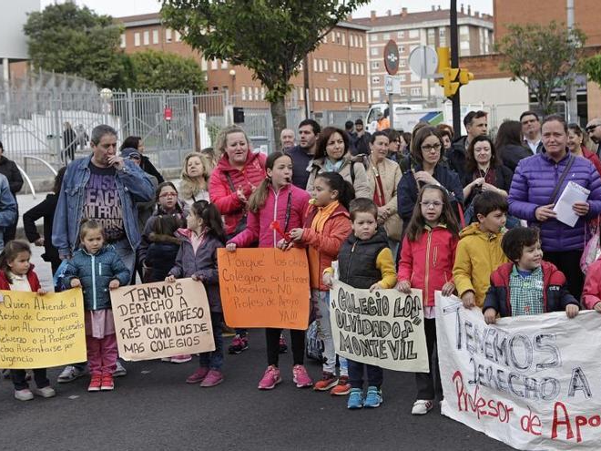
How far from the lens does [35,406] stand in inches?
280

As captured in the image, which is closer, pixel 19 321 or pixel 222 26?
pixel 19 321

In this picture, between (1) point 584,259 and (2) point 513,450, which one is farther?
(1) point 584,259

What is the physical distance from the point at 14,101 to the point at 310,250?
1822 cm

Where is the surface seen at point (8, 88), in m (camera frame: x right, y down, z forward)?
(-7.32, -3.43, 23.48)

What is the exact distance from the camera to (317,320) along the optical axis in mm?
7410

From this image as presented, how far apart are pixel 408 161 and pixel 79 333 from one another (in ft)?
10.2

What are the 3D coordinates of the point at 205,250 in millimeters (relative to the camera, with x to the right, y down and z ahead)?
(-785, 203, 7723)

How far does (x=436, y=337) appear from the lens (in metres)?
6.49

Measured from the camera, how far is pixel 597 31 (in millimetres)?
69041

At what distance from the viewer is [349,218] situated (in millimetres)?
7113

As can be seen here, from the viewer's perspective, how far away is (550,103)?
145ft

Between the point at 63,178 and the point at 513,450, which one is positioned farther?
the point at 63,178

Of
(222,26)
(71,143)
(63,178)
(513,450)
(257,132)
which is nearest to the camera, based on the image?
(513,450)

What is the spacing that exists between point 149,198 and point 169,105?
66.2 feet

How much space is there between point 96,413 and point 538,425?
3.19m

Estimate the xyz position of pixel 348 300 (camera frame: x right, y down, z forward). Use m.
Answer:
(0.35, 0.54, 6.77)

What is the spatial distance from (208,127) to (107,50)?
176 ft

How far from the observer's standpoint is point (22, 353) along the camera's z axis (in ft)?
24.0

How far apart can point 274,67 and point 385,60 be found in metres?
2.61

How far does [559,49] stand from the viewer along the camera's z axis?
43.2 meters

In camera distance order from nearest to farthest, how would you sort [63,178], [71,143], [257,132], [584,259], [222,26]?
[584,259], [63,178], [222,26], [71,143], [257,132]

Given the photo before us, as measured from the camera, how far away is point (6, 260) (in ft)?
24.3
